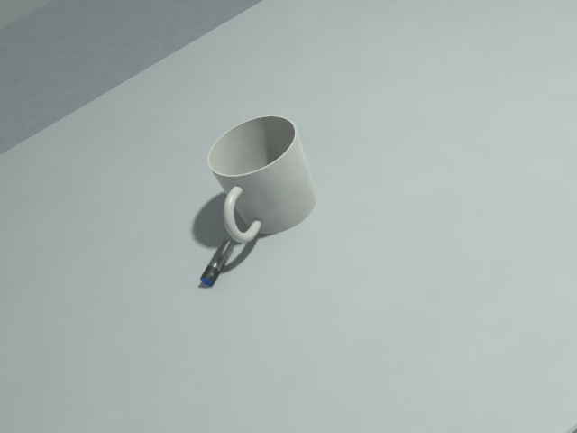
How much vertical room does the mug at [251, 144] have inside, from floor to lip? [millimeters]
around 84mm

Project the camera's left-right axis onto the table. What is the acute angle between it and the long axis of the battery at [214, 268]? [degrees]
around 67 deg

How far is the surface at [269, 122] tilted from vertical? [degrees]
around 4 deg

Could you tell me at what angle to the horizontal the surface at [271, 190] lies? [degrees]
around 86 deg

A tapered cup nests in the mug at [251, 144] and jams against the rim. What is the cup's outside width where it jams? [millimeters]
around 91mm

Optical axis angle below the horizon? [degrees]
around 39 deg

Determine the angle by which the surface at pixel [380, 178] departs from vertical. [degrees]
around 90 deg

